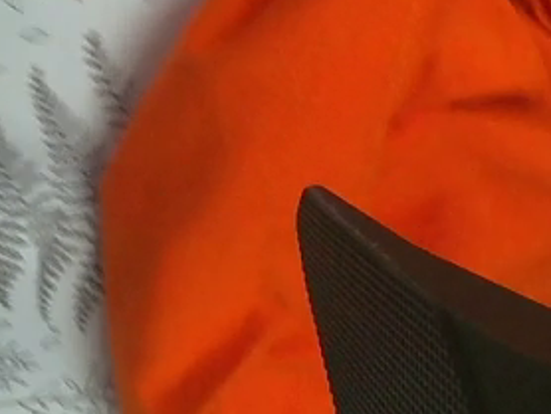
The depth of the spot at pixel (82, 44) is 21.7cm.
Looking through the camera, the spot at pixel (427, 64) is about 23.2cm away.
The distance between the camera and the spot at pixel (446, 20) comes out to 22.8cm.
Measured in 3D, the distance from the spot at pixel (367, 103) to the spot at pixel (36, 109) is 9.2cm.
